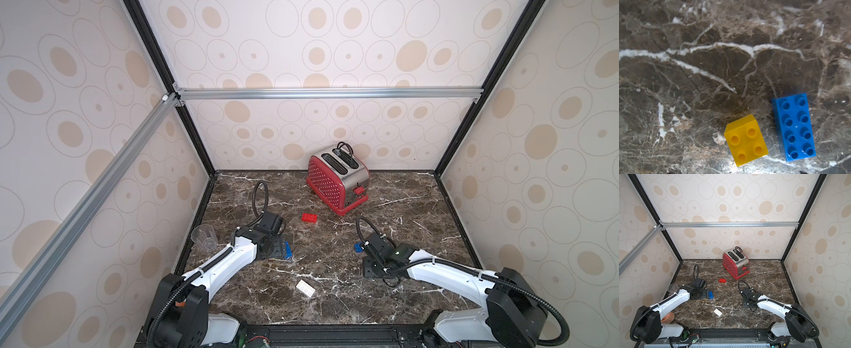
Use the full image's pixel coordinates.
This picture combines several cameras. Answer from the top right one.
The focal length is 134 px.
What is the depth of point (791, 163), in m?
0.161
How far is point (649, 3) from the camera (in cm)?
14.9
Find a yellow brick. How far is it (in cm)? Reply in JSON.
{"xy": [746, 143], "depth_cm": 12.1}
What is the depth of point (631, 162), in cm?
16.2
